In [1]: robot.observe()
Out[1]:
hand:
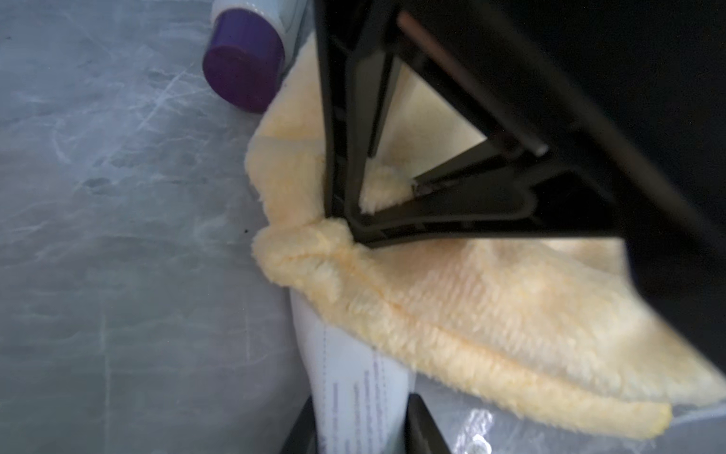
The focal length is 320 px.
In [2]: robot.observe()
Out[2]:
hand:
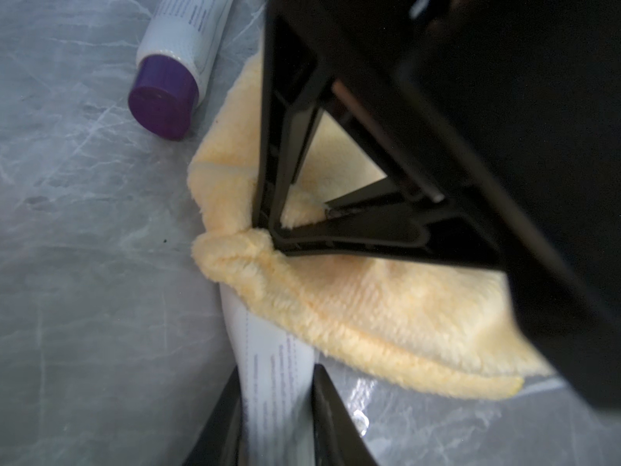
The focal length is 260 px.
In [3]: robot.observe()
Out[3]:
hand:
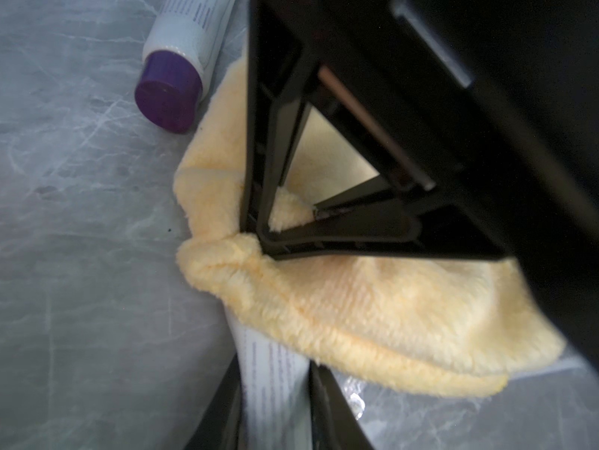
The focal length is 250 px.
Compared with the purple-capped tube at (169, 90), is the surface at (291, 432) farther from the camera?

nope

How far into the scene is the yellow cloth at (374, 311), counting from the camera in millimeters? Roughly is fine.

80

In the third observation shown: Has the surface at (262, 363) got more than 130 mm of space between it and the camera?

nope

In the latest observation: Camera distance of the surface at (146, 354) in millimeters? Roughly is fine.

86

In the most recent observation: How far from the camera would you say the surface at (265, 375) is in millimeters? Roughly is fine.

80

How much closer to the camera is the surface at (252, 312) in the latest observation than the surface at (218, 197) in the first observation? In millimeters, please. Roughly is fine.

34

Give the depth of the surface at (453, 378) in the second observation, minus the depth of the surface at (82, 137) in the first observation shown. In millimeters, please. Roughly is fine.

-21

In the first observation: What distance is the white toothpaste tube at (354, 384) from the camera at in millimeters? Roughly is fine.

82

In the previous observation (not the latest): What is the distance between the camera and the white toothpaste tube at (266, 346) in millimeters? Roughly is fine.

83

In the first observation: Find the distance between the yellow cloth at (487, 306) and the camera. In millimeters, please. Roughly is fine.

82

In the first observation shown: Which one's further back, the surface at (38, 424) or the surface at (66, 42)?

surface at (66, 42)

